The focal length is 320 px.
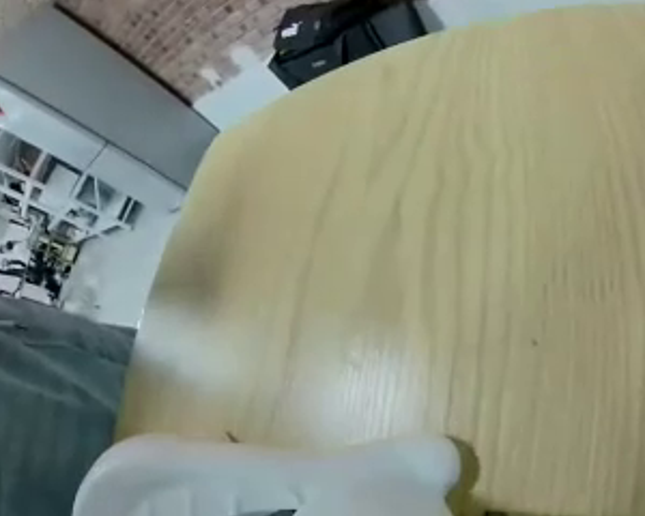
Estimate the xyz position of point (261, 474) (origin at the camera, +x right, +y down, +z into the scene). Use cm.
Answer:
(-2.4, 7.1, 9.5)

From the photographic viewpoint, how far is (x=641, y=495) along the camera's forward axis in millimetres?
50

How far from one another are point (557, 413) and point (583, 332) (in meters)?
0.03

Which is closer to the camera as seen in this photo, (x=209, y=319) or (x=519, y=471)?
(x=519, y=471)

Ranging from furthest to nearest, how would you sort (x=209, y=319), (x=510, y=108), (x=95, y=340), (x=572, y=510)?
(x=95, y=340)
(x=209, y=319)
(x=510, y=108)
(x=572, y=510)

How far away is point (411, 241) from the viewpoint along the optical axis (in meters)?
0.15

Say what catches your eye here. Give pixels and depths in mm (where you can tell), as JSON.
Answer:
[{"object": "black bag", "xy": [340, 24]}, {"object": "table", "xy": [620, 235], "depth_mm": 96}]

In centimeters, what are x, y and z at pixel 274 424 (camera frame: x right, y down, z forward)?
(-2.5, 7.6, 14.0)

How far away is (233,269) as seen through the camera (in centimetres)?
21.7

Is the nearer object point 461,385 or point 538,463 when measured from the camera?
point 538,463

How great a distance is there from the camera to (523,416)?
3.40 inches

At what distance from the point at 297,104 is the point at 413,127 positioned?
139 millimetres

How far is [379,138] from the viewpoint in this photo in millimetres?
199

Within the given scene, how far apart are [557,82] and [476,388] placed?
0.559ft

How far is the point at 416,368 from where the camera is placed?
11.5 cm

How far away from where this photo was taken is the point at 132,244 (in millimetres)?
2487

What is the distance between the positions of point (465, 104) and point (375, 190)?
0.07m

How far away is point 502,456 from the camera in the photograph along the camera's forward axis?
0.08m
